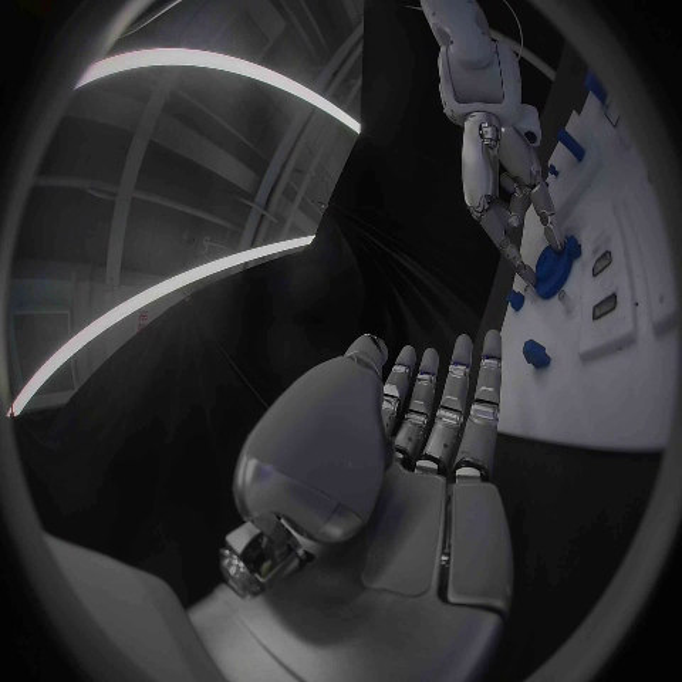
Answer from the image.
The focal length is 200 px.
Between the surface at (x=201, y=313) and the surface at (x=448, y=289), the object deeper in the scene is the surface at (x=448, y=289).
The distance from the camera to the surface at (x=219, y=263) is 132.2 cm.
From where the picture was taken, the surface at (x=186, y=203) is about 135.9 cm away.
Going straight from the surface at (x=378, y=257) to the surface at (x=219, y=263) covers 123.0 cm.
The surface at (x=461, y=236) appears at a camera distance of 108.5 cm.
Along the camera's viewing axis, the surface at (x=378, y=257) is 126.2 cm out.
